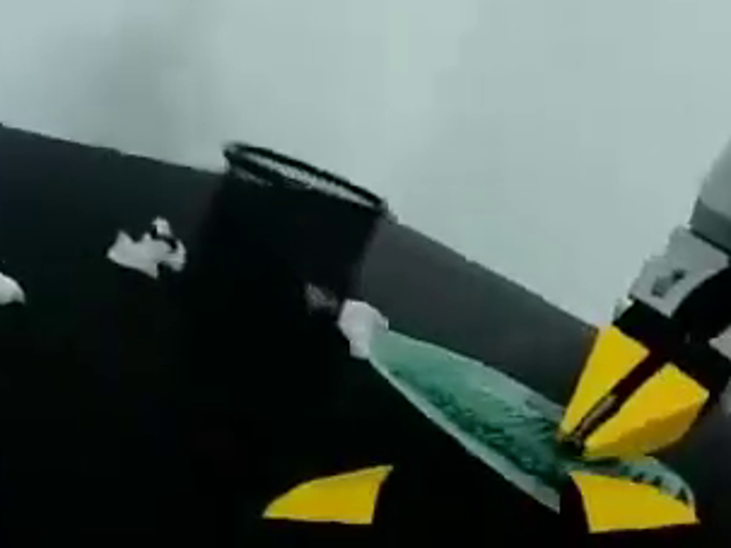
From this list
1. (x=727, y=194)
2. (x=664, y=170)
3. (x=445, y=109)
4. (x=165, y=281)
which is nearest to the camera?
(x=727, y=194)

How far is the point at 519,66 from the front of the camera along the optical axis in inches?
31.85

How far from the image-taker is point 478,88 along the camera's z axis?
2.830ft

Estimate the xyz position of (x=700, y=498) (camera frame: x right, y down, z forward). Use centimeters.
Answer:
(20.7, 15.3, 25.5)

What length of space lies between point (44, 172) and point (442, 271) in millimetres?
482

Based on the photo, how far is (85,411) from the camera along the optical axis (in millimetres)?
164

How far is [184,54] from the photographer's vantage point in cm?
56.0

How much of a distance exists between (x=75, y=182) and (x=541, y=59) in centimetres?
73.8

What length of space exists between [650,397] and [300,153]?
2.226 feet

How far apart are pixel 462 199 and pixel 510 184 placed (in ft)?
0.31

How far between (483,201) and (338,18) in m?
0.39

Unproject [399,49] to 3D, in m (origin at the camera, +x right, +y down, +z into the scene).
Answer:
(0.044, -0.367, 0.784)

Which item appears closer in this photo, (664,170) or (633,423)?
(633,423)

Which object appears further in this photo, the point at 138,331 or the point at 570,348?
the point at 570,348

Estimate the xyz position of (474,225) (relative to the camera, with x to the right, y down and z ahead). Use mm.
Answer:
(183, -81, 848)

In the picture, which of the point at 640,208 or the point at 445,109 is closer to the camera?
the point at 640,208

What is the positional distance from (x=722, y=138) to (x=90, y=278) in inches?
29.75

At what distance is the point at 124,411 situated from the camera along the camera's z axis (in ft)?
0.58

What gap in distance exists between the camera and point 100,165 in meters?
0.47

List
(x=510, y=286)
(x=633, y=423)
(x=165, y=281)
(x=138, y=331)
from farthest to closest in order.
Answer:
(x=510, y=286) → (x=165, y=281) → (x=138, y=331) → (x=633, y=423)

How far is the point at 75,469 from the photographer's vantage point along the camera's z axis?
137 mm

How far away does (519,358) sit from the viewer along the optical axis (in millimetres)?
417

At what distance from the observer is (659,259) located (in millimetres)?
211
